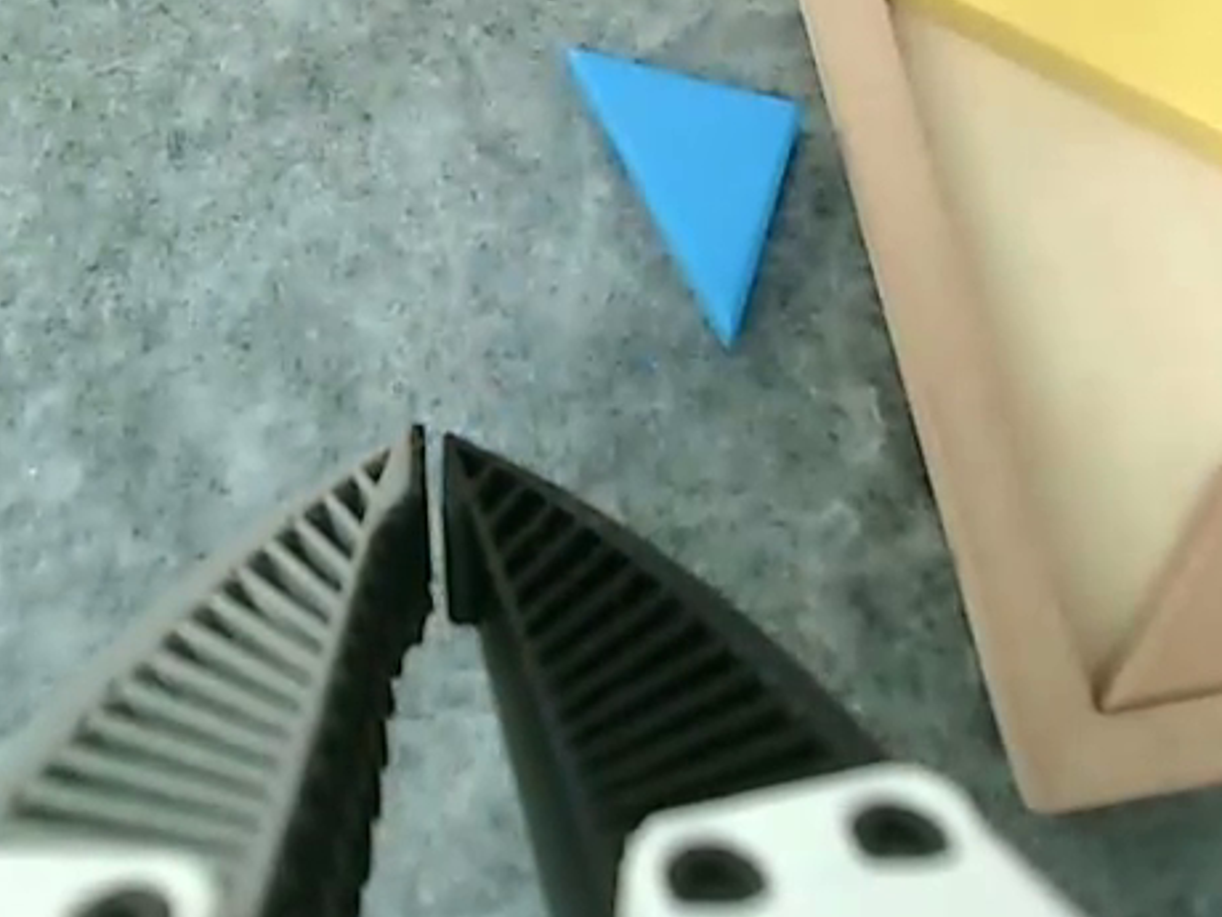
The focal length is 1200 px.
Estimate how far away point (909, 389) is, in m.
0.160
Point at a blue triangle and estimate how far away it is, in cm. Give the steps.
Pixel: (705, 150)
Opposite edges: (647, 199), (796, 117)
Size in the image = sqrt((796 - 647)**2 + (199 - 117)**2) = 170 px
True size ~ 2.4 cm
Depth = focal length * true size / size in the image = 1200 * 2.4 / 170 = 16.9 cm
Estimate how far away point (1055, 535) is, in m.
0.157
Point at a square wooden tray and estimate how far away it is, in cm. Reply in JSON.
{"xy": [1077, 750], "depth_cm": 14.6}
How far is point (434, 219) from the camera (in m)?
0.184
